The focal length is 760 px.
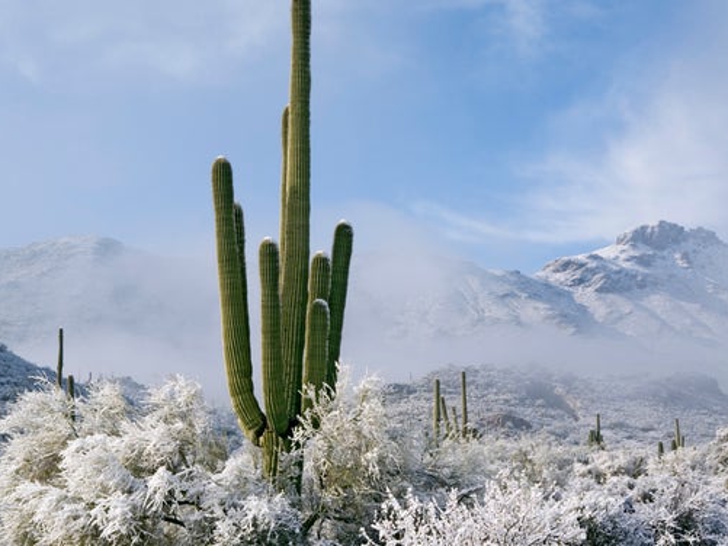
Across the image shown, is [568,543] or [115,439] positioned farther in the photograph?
[115,439]

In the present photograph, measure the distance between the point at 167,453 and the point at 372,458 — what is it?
108 inches

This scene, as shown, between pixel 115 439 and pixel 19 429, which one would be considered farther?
pixel 19 429

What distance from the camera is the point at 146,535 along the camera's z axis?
9288mm

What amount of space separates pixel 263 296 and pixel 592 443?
97.4 ft

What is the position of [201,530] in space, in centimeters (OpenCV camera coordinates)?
(-195, 310, 928)

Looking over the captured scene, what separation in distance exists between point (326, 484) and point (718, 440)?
71.1 ft

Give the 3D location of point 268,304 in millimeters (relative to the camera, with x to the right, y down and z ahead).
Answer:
(-1318, 432, 10591)

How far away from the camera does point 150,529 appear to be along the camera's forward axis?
368 inches

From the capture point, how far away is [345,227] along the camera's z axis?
12342 mm

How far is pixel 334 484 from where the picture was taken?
9.94m

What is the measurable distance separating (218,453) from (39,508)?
262cm

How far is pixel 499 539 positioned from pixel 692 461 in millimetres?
18754

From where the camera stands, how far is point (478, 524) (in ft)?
21.7

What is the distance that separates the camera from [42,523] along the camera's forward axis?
390 inches

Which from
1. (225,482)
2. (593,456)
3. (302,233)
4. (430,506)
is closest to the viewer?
(430,506)

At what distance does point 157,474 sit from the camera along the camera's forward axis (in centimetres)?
918

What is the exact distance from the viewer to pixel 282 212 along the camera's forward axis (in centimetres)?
1154

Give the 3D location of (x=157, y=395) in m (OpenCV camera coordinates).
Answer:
(-2.92, 1.74, 10.98)

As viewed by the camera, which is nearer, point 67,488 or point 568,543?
point 568,543

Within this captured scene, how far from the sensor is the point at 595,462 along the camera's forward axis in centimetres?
2270

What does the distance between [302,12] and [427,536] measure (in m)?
8.37

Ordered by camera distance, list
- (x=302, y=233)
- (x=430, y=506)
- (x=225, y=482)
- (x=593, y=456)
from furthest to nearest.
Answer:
(x=593, y=456), (x=302, y=233), (x=225, y=482), (x=430, y=506)
